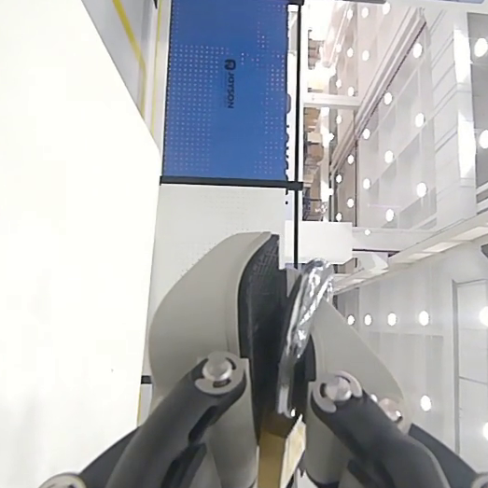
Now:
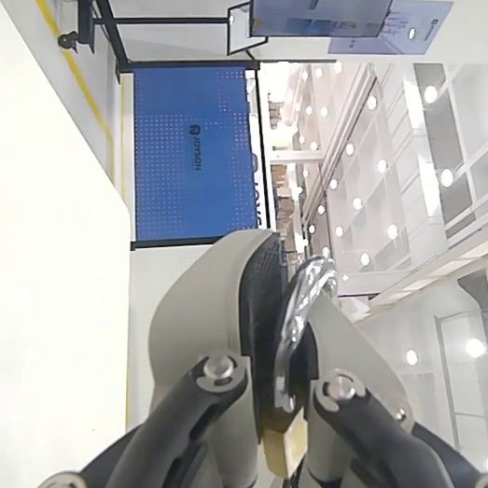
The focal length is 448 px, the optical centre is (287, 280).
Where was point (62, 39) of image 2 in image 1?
out of view
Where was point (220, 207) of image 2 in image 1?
[249, 149]
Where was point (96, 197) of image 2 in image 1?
[129, 138]
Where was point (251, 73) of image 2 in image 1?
[294, 7]
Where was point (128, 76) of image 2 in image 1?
[165, 1]
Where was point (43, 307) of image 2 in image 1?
[72, 253]
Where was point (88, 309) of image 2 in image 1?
[114, 253]
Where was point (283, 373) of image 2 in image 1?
moved
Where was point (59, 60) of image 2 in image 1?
out of view
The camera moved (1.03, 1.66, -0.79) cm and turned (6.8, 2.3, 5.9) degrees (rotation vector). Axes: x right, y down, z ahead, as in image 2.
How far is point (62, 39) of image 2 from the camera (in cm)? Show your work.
Match in image 1: out of view, so can't triangulate
Depth ≈ 216.7 cm
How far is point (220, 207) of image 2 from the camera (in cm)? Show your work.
Match in image 1: (249, 149)
Lens distortion: small
Without the rotation = (249, 149) rotated by (-6.8, -2.3, -5.9) degrees = (222, 210)
Disparity in y = 210 − 207 = 3 px, too small to triangulate
Depth ≈ 329.1 cm
